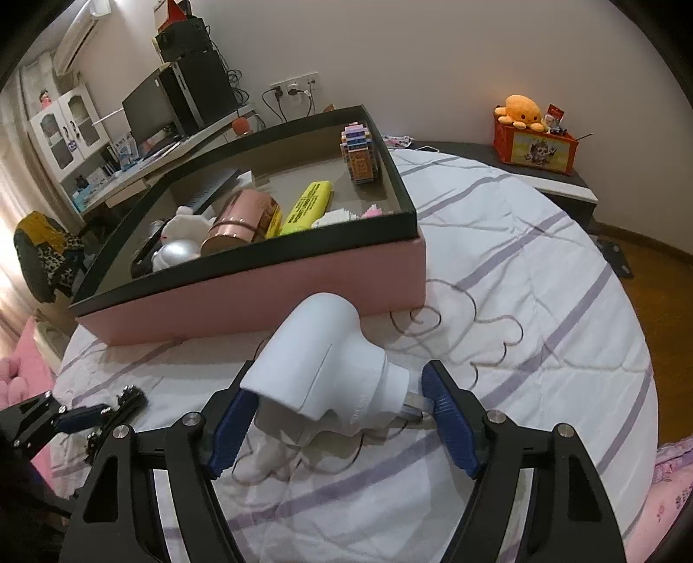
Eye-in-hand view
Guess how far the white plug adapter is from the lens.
7.9 centimetres
